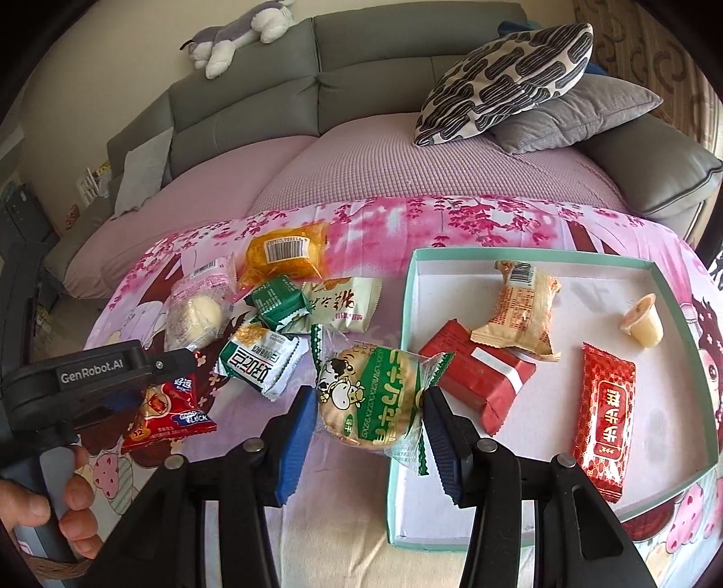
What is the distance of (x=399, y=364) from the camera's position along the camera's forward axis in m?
0.128

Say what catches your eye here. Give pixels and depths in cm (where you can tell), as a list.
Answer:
- cream pack (339, 303): 23.1 cm
- long red bar (606, 421)
- clear-wrapped pale bun (194, 312)
- dark green pack (276, 303): 22.0 cm
- beige wrapped cake (524, 312): 16.5 cm
- orange pack (285, 253): 26.2 cm

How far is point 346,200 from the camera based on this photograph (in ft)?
1.318

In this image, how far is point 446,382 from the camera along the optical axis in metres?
0.178

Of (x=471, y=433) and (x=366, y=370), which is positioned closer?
(x=471, y=433)

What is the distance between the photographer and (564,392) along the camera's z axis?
163 millimetres

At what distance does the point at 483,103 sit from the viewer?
32.9 cm

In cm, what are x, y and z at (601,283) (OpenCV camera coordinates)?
(24.3, -3.7, 20.9)

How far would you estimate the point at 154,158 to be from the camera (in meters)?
0.821

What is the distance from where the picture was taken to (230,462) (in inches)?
2.59

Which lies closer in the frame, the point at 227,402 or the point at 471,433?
the point at 471,433

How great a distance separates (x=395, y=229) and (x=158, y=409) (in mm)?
286

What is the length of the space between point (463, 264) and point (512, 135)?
0.339 m

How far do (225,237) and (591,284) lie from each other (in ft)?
1.606

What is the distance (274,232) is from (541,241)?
0.289 m

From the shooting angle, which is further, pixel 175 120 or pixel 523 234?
pixel 175 120

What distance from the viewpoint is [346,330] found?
227 millimetres

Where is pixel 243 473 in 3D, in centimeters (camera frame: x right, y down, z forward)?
(-3.3, 4.2, 6.2)
